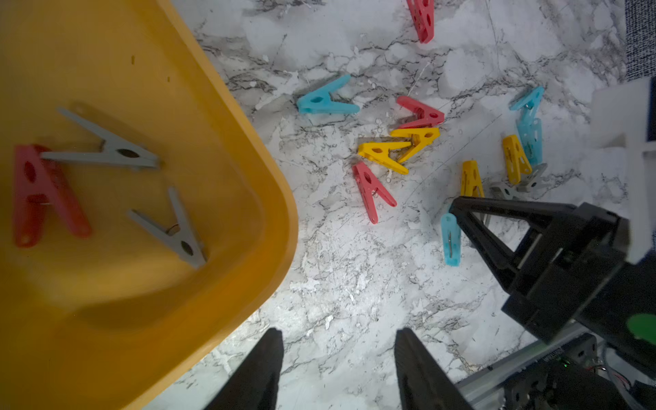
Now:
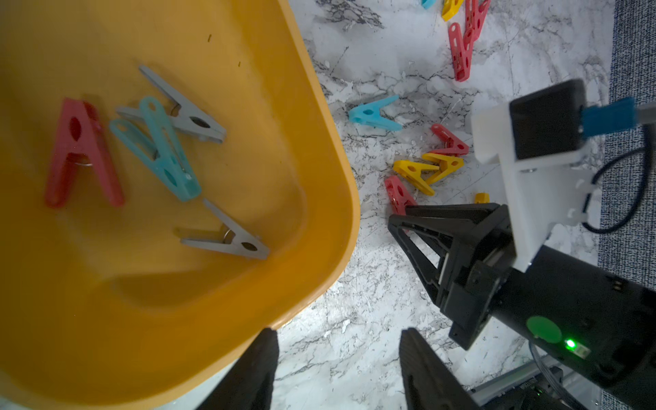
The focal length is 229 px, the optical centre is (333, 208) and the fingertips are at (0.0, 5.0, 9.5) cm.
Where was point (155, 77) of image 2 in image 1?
[77, 118]
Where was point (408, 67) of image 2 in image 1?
[360, 40]
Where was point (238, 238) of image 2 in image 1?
[178, 250]
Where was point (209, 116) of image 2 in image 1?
[137, 145]
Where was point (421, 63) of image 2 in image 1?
[375, 32]
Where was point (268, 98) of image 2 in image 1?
[203, 109]
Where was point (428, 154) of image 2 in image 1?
[397, 130]
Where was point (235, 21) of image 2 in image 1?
[152, 35]
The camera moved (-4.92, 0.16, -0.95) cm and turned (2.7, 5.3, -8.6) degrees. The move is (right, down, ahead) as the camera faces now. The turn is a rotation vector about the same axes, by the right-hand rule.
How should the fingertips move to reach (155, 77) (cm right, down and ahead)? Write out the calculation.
Match in image 1: (77, 118)
Lens distortion: small
Without the rotation = (77, 118) rotated by (-2.7, -5.3, 8.6) degrees = (49, 79)
Disparity in x = 49 - 155 = -106 px
Pixels from centre = 49 - 333 = -284 px
Depth = (focal length * move right - pixels from centre * move ahead) / disparity = (229 * (-4.92) - (-284) * (-0.95)) / (-106) = (-1126.68 - 269.8) / (-106) = -1396.48 / (-106) = 13.2 cm
Right of the camera ~ -10.3 cm
Down from the camera ~ -7.1 cm
From the fingertips = (right, down, depth) - fingertips = (-10.3, -7.1, 13.2) - (0.0, 5.0, 9.5) = (-10.3, -12.1, 3.7) cm
Between the fingers? no
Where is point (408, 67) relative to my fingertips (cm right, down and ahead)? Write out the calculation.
Match in image 1: (360, 40)
Lens distortion: small
Without the rotation = (360, 40) rotated by (-2.7, -5.3, 8.6) degrees = (361, 62)
Disparity in x = 361 - 408 = -47 px
Pixels from centre = 361 - 333 = 28 px
Depth = (focal length * move right - pixels from centre * move ahead) / disparity = (229 * (-4.92) - 28 * (-0.95)) / (-47) = (-1126.68 - (-26.6)) / (-47) = -1100.08 / (-47) = 23.4 cm
Right of the camera ~ 7.6 cm
Down from the camera ~ -13.5 cm
From the fingertips = (right, down, depth) - fingertips = (7.6, -13.5, 23.4) - (0.0, 5.0, 9.5) = (7.6, -18.5, 13.9) cm
Between the fingers? no
